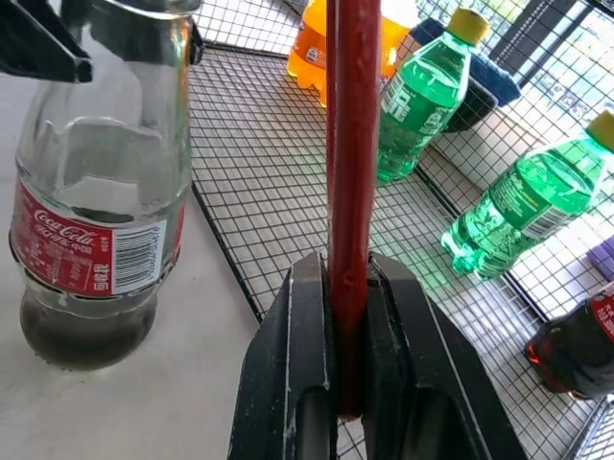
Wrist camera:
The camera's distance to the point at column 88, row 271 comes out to 13 centimeters.
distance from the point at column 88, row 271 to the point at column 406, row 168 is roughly 27 centimeters
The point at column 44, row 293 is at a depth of 14 centimeters.
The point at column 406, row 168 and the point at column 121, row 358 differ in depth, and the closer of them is the point at column 121, row 358.
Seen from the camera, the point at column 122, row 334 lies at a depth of 17 centimeters.
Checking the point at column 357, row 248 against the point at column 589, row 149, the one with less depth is the point at column 357, row 248.
